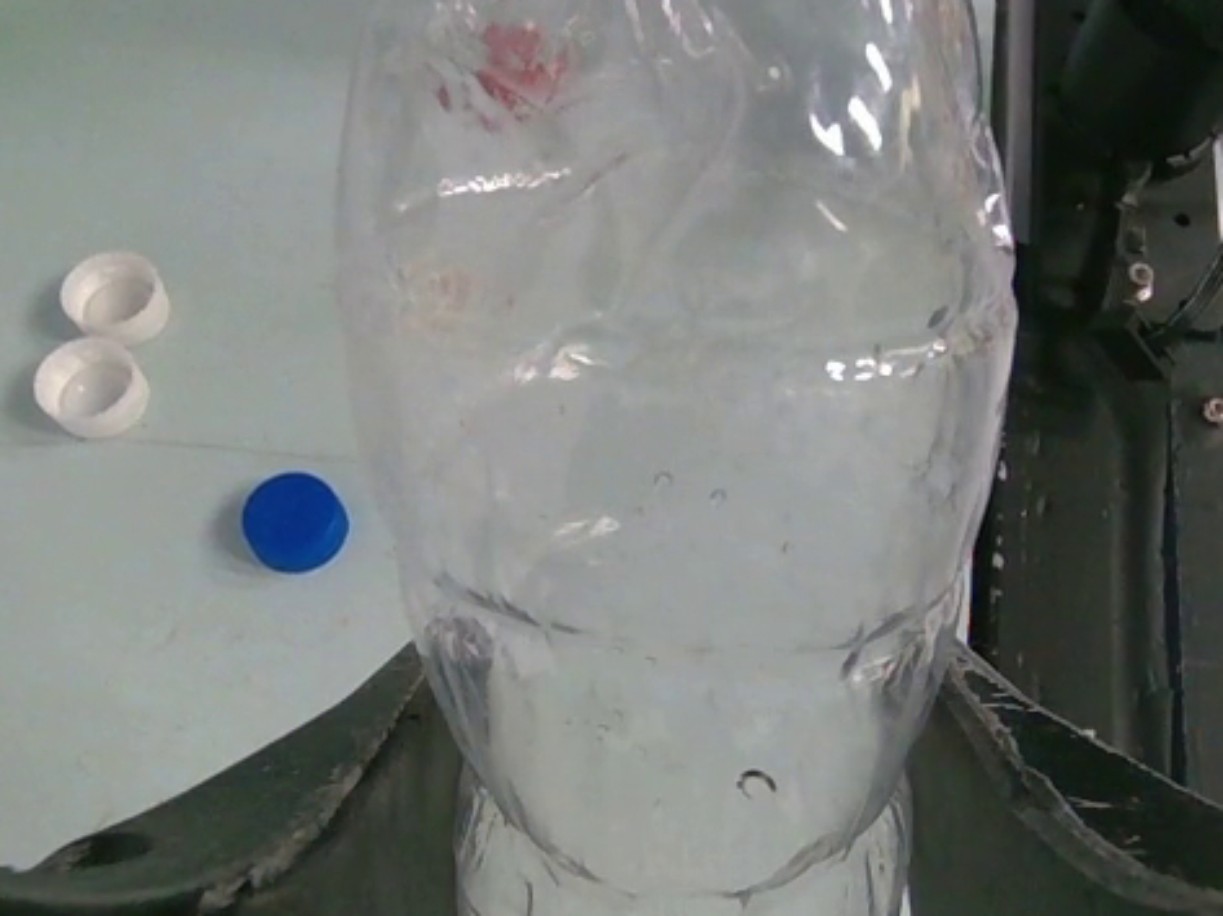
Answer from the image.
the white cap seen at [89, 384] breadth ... 0.030 m
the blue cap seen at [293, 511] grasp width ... 0.029 m
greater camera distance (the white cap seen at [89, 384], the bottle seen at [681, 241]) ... the white cap
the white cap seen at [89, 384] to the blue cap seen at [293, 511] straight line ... 0.087 m
